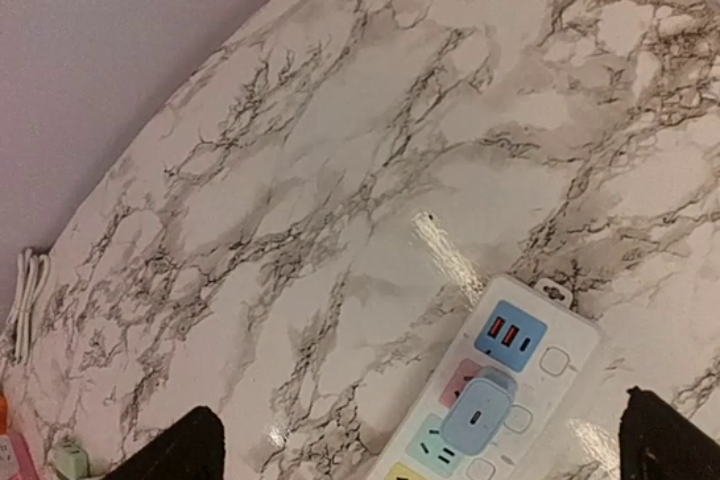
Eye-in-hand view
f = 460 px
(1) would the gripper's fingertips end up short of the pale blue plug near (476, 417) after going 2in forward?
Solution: yep
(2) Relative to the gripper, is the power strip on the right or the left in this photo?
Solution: right
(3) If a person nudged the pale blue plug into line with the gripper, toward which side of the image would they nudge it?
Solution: left
